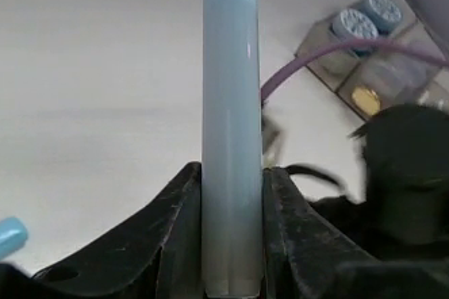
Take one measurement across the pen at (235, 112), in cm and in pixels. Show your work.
True size ≈ 1.3 cm
Edges: (203, 112), (260, 112)
Size in pixels = 260 - 203 = 57 px
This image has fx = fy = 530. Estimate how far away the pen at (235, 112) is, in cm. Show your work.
Depth = focal length · true size / size in pixels = 530 · 1.3 / 57 = 12.1 cm
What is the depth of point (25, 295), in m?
0.035
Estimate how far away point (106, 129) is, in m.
0.523
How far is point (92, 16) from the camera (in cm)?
61.1
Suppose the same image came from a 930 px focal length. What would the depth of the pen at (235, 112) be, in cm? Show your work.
Depth = focal length · true size / size in pixels = 930 · 1.3 / 57 = 21.2 cm
